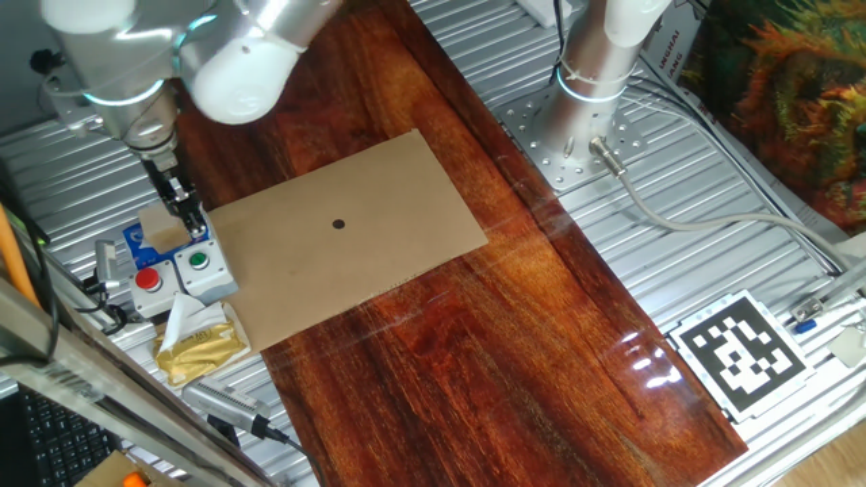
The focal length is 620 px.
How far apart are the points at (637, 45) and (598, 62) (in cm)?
6.5
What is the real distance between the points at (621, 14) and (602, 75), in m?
0.138
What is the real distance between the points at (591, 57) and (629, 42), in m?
0.061
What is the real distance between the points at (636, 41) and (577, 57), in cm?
9.5
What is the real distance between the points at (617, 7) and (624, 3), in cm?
1.1
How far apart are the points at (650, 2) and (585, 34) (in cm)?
11.3
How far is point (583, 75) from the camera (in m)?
1.037
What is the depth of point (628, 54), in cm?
99.7
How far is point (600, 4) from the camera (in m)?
0.913
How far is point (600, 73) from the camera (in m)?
1.024
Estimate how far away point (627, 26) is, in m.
0.927
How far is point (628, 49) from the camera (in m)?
0.984
